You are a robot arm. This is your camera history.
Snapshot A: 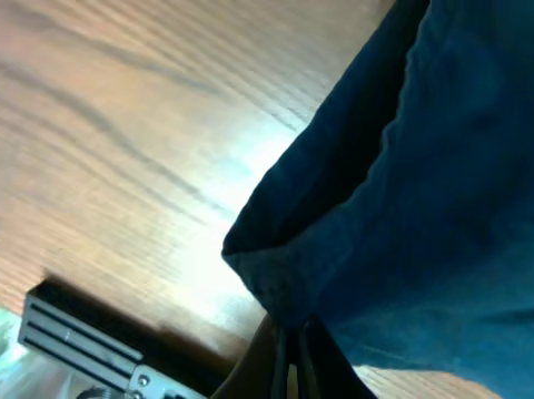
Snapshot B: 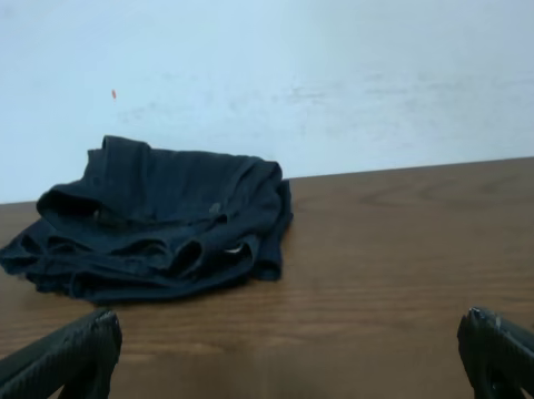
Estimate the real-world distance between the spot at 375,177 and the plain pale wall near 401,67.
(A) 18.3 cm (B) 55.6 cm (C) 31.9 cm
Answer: A
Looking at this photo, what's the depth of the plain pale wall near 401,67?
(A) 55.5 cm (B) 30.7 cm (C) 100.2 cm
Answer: A
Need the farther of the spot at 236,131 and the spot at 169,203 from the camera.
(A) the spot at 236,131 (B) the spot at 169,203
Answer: A
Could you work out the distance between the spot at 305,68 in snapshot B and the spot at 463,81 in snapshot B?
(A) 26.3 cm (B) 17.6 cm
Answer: A
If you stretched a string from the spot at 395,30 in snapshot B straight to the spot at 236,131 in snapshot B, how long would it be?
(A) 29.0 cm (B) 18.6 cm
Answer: A
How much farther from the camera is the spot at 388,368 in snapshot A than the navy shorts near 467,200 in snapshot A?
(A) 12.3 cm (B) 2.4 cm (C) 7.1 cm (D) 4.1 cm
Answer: D
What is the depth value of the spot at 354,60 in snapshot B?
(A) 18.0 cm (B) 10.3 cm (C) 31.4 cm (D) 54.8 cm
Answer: D
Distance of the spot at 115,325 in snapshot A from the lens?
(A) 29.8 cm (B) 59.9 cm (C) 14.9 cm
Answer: A
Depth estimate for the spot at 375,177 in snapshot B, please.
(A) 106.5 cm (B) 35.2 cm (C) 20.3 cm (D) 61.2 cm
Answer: D
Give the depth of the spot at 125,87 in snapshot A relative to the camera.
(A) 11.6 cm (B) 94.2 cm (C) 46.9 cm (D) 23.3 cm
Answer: D
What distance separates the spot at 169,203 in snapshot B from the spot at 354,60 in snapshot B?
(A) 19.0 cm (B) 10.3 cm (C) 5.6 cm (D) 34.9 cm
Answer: D
